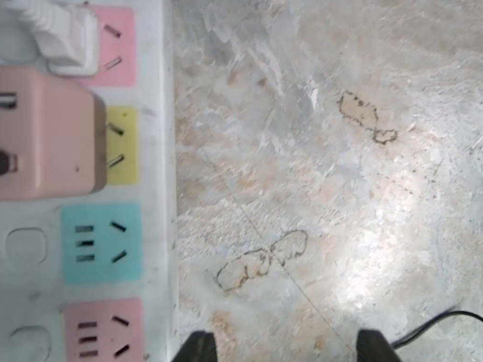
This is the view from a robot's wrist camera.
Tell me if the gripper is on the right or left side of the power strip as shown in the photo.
right
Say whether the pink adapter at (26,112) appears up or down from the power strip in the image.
up
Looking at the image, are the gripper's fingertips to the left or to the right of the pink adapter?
right
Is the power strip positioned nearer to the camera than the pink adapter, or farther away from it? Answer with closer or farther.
farther
